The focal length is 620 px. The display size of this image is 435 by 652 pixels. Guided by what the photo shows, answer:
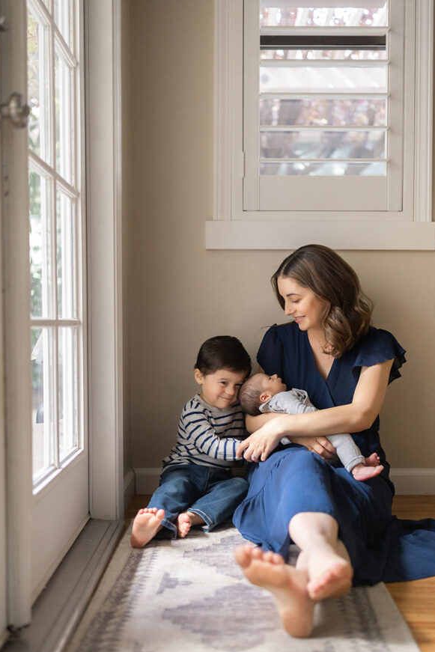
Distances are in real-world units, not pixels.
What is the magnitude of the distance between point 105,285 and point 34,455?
66 centimetres

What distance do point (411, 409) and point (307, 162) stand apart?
1.00 meters

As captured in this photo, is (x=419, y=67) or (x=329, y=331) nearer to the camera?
(x=329, y=331)

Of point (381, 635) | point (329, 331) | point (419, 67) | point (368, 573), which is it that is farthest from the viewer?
point (419, 67)

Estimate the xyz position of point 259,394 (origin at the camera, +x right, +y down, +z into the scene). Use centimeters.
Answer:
(14, 22, 201)

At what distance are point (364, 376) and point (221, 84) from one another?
3.92 ft

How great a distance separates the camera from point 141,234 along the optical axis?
7.67 ft

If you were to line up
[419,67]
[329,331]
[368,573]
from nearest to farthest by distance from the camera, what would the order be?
1. [368,573]
2. [329,331]
3. [419,67]

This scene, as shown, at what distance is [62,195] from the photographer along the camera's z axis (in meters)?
1.70

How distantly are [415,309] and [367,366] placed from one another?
54 cm

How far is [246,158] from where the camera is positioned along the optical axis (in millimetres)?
2296

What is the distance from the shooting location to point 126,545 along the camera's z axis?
175 centimetres

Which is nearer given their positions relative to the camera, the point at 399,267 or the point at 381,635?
the point at 381,635

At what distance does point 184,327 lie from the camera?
7.69 feet

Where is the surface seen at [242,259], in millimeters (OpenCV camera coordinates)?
(93, -248, 2329)

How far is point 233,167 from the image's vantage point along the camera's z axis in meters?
2.30

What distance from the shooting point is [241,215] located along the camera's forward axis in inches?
91.1

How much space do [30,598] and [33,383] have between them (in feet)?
1.51

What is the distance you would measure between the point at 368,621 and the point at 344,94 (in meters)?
1.74

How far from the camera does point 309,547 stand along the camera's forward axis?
1258 millimetres

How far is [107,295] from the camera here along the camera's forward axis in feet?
6.34

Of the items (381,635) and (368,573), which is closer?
(381,635)

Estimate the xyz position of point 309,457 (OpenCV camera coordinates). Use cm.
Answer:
(24, 34, 159)
